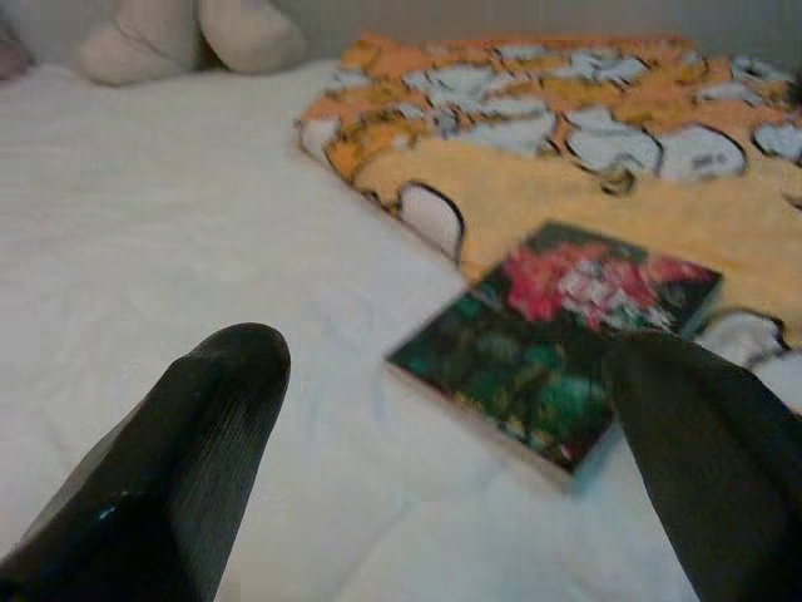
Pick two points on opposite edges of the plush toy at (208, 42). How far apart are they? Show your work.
Actual size ≈ 43.9 cm
Endpoints: (83, 42), (303, 42)
Size in the image = 303 - 83 = 220 px
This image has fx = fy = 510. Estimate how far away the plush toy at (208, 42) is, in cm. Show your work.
Depth = focal length · actual size / size in the image = 510 · 43.9 / 220 = 101.8 cm
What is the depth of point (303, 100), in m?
0.855
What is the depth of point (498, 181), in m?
0.483
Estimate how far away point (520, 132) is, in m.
0.660
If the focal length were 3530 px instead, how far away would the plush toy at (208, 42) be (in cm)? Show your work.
Depth = focal length · actual size / size in the image = 3530 · 43.9 / 220 = 704.4 cm
